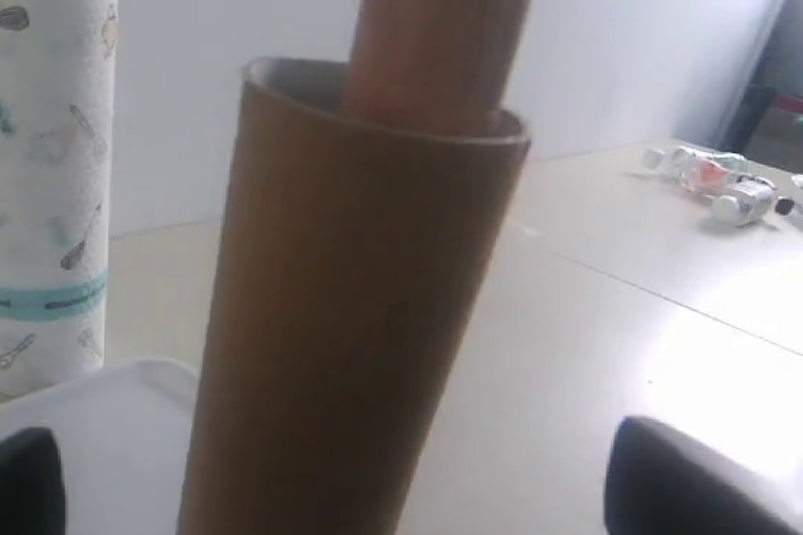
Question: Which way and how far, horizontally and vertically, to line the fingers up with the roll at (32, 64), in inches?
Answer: 6.0 inches to the left; 2.5 inches up

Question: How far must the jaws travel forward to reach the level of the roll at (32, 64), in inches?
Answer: Around 10.9 inches

